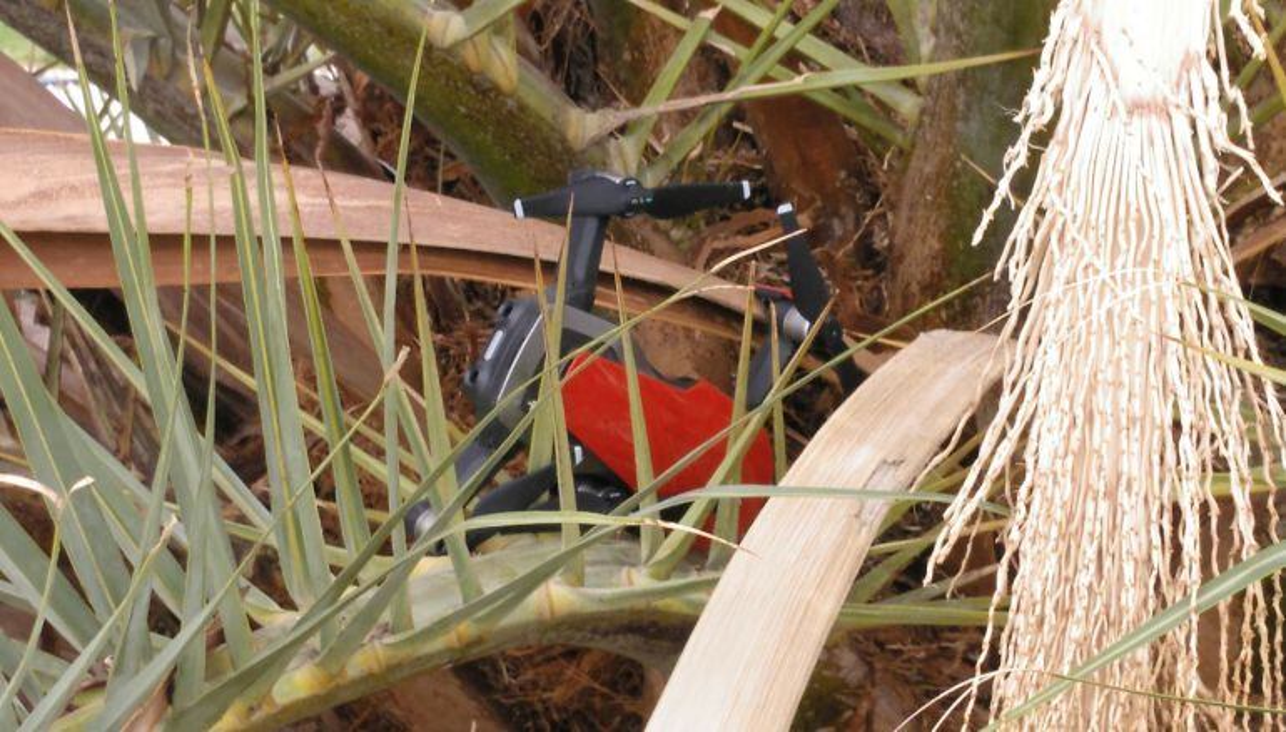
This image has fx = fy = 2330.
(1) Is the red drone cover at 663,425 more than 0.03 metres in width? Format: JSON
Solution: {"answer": true}
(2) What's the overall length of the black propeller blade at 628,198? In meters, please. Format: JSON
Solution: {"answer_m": 0.13}
